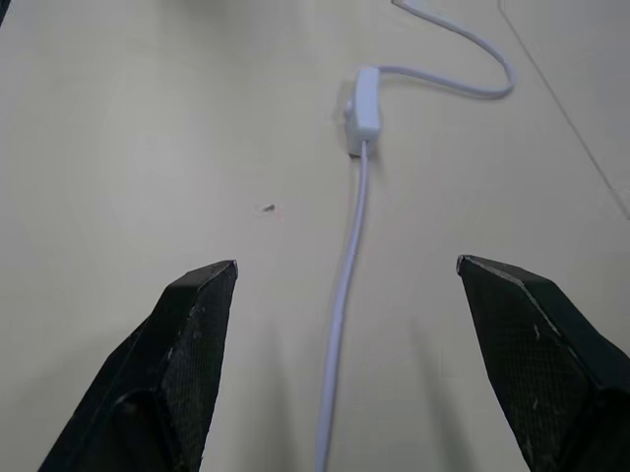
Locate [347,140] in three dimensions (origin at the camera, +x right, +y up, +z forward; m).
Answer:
(0.024, 0.060, 0.242)

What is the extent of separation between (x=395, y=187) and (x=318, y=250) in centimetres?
6.5

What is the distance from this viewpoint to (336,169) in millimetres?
231

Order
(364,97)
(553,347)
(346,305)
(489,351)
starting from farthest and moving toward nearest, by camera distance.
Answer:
(364,97), (346,305), (489,351), (553,347)

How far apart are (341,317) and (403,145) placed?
0.124 metres

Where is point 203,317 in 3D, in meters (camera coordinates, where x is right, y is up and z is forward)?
(-0.021, -0.016, 0.076)

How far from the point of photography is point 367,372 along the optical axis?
173 mm

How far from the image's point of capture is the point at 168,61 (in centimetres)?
25.6

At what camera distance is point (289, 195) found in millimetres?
217

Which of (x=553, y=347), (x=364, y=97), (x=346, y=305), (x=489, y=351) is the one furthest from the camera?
(x=364, y=97)

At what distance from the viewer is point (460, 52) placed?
1.015 feet

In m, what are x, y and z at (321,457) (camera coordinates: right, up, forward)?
(0.005, -0.089, 0.154)

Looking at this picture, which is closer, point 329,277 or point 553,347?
point 553,347

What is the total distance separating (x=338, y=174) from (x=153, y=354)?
0.180 metres

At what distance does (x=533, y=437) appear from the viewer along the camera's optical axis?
0.230 ft

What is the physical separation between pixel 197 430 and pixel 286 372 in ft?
0.334

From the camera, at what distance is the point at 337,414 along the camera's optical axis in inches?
6.42

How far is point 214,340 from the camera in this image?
82mm

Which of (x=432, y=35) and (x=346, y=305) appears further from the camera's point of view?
(x=432, y=35)

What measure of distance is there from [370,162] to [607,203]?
0.535 feet

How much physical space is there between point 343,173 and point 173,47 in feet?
0.488

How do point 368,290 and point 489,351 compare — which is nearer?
point 489,351

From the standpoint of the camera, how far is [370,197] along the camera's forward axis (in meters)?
0.225
